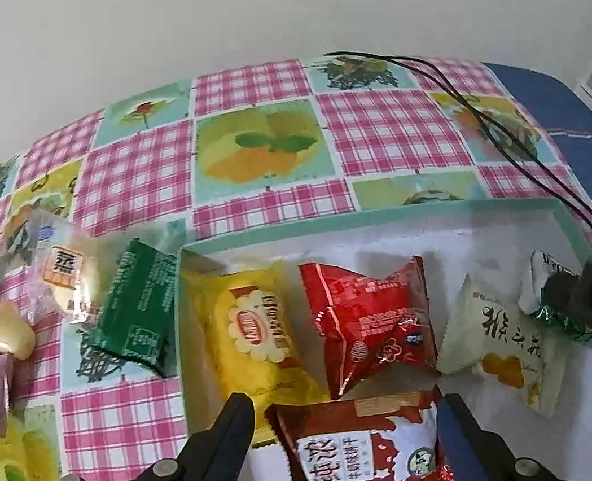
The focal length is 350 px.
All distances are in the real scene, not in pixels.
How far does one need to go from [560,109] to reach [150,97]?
0.529 m

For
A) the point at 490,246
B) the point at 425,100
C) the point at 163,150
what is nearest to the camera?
the point at 490,246

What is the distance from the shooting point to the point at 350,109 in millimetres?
323

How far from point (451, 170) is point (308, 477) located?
26.0 cm

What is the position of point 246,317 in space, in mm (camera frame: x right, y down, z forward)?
(-23, 35, 158)

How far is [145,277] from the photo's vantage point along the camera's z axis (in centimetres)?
20.0

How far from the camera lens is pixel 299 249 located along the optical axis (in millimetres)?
228

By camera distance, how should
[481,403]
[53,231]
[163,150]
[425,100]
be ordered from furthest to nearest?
[425,100] > [163,150] > [53,231] > [481,403]

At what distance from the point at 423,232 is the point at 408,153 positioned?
0.088 meters

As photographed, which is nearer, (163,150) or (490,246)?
(490,246)

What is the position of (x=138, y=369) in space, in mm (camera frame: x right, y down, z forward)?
(-106, 78, 200)

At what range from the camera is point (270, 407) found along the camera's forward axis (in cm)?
13.3

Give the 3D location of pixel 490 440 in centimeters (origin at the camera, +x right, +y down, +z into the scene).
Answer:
(5.1, 5.2, 7.0)

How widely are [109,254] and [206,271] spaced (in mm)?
74

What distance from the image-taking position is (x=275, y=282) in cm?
17.9

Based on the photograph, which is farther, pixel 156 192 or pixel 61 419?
pixel 156 192

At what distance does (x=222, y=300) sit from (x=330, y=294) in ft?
0.177

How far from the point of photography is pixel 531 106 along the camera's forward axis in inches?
13.74

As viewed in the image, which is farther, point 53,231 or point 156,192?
point 156,192

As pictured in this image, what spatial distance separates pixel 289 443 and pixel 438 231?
0.178 meters

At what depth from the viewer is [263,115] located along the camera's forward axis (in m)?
0.323

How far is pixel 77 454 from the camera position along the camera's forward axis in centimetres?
16.8

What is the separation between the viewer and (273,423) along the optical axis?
13.0 centimetres
